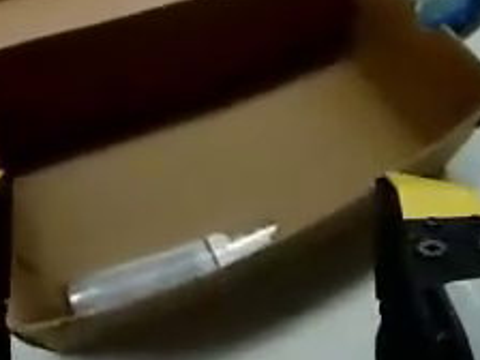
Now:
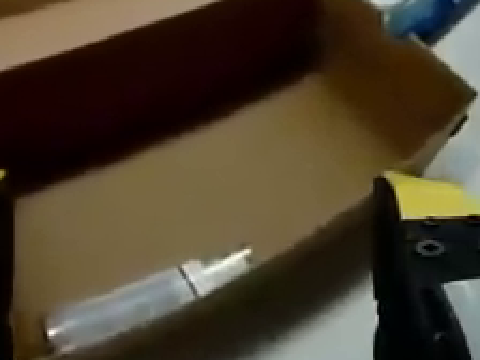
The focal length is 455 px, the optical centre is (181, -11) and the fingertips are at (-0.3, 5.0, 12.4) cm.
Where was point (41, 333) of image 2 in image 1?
[64, 298]
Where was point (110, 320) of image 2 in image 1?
[132, 289]
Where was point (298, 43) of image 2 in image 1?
[332, 28]
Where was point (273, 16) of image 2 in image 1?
out of view
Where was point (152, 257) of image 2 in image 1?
[179, 228]
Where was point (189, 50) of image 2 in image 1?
[226, 27]
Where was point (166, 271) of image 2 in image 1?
[191, 243]
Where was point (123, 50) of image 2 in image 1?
[161, 23]
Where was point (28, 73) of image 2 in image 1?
[67, 42]
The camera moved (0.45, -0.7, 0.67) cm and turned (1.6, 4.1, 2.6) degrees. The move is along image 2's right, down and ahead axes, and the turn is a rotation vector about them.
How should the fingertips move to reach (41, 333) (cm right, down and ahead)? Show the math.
Match in image 1: (64, 298)
Lens distortion: too large to triangulate
Estimated depth ~ 18.7 cm
Right of the camera ~ -7.7 cm
Down from the camera ~ 18.9 cm
Offset = (right, down, depth) - fingertips = (-7.7, 18.9, 18.7) - (-0.3, 5.0, 12.4) = (-7.4, 13.9, 6.3) cm
If I closed now, would that point be between the fingertips? no
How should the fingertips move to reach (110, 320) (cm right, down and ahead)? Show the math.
Match in image 1: (132, 289)
Lens distortion: too large to triangulate
Estimated depth ~ 17.9 cm
Right of the camera ~ -3.5 cm
Down from the camera ~ 16.4 cm
Offset = (right, down, depth) - fingertips = (-3.5, 16.4, 17.9) - (-0.3, 5.0, 12.4) = (-3.2, 11.4, 5.5) cm
If I closed now, would that point be between the fingertips? no
